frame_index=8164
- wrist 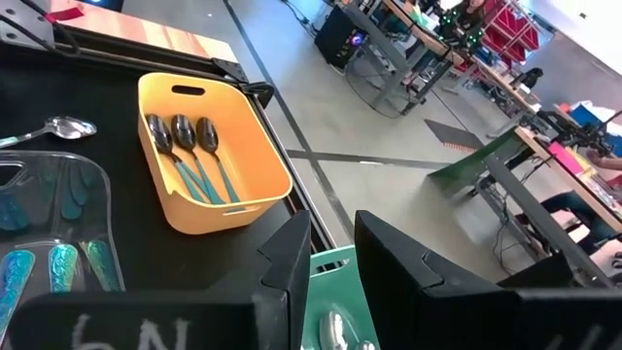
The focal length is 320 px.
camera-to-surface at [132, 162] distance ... 1.3ft
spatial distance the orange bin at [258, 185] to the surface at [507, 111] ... 20.3ft
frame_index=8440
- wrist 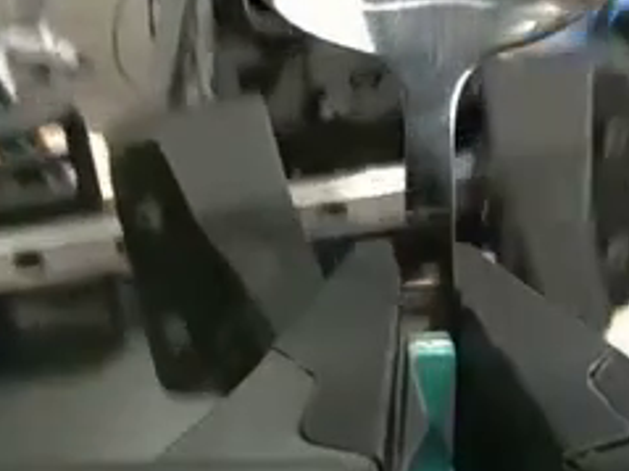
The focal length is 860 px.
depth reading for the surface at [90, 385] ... 1.7ft
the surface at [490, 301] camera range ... 0.3ft
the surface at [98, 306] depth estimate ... 0.6ft
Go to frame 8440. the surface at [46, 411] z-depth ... 1.6ft
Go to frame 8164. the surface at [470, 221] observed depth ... 9.0ft
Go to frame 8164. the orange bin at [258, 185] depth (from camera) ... 1.4ft
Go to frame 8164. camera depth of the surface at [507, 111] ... 17.8ft
